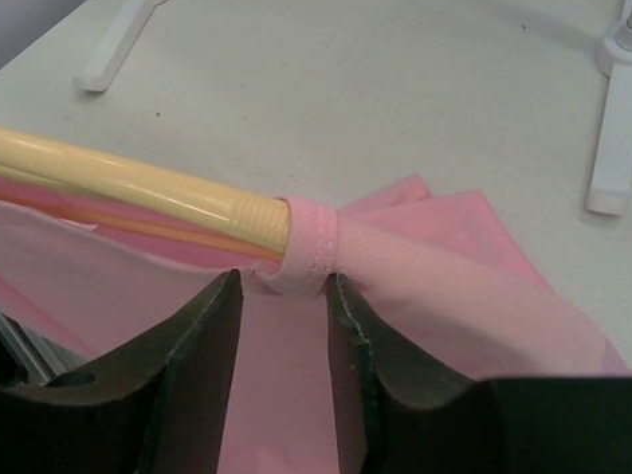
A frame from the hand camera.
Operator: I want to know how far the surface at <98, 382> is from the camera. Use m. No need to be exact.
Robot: Depth: 0.07m.
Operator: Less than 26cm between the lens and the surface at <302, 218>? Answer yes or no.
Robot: yes
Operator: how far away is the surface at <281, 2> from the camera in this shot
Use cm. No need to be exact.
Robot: Roughly 64cm.
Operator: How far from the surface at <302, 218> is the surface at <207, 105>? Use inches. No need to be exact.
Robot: About 19in, straight-line.
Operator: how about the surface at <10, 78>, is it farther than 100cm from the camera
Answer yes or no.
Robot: no
